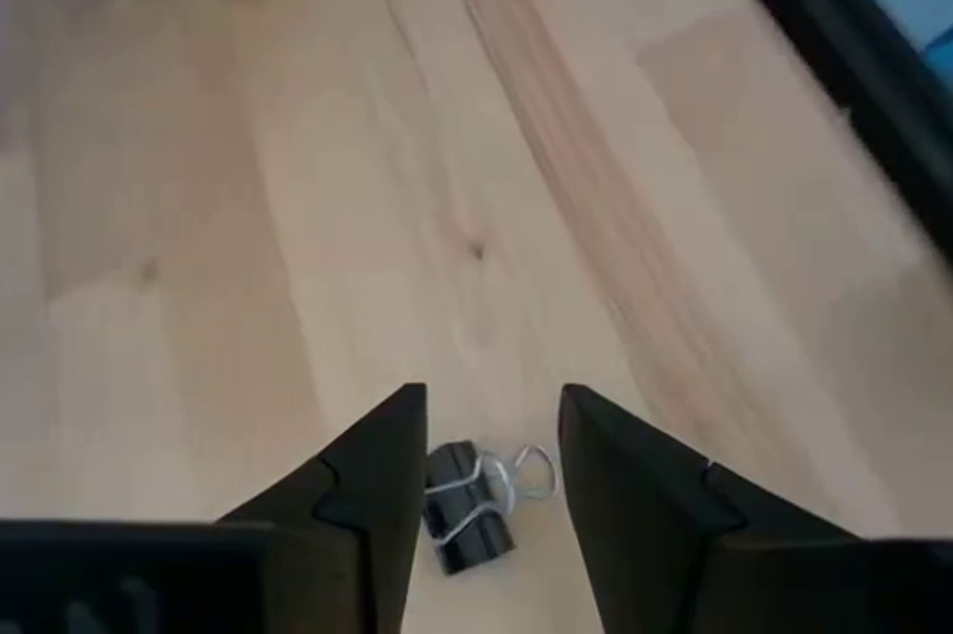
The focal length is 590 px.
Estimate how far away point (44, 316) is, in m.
0.219
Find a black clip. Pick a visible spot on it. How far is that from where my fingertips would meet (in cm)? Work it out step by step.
Where the fingertips would meet: at (492, 416), depth ≈ 11.0 cm
Black clip: at (465, 512), depth ≈ 16.6 cm
Ahead = object depth - fingertip depth = 16.6 - 11.0 = 5.6 cm
Right of the fingertips ≈ -0.2 cm
Down from the fingertips ≈ 3.7 cm
Straight-line distance = √(ahead² + right² + down²) = √(5.6² + (-0.2)² + 3.7²) = 6.7 cm
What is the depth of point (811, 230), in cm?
17.6
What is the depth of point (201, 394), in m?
0.197
